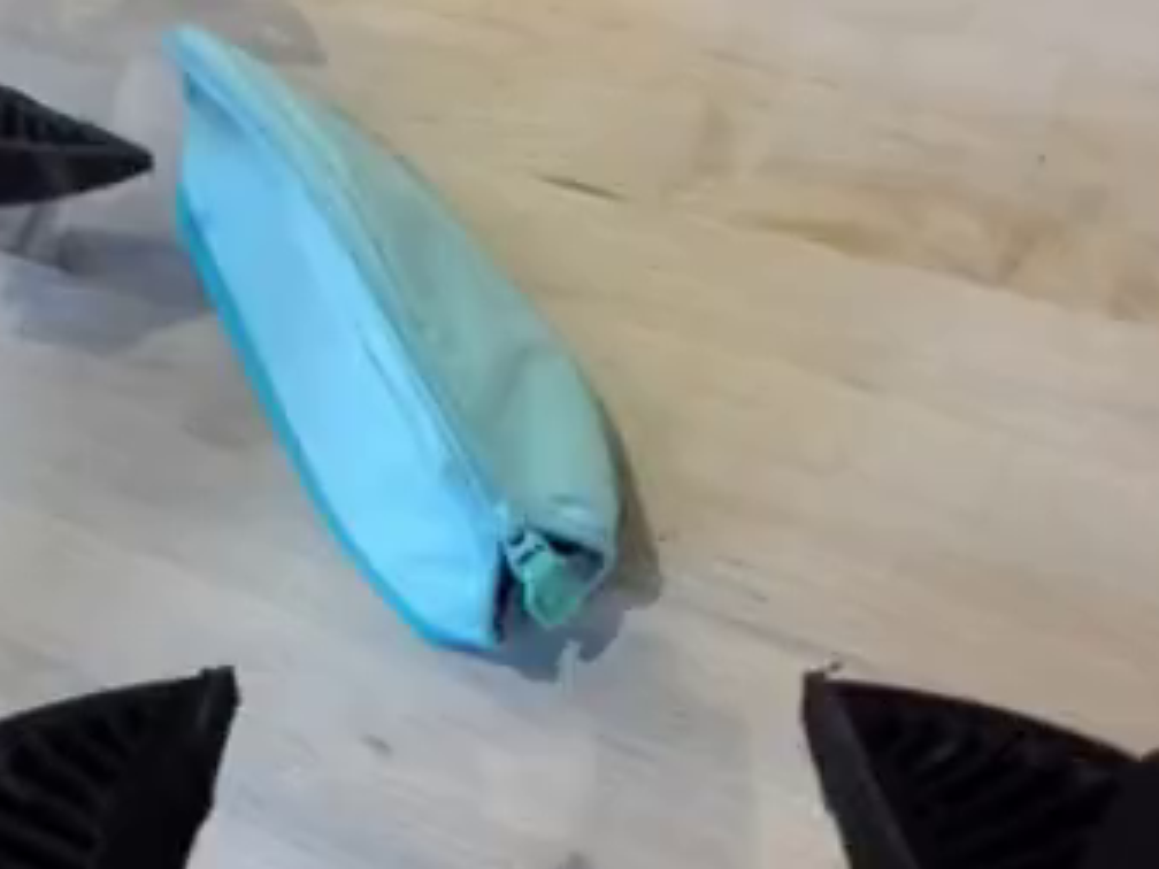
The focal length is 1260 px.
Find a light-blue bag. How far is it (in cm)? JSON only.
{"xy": [419, 384], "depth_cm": 34.7}
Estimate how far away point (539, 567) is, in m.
0.35
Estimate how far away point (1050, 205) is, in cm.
41.4
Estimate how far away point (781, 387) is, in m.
0.41
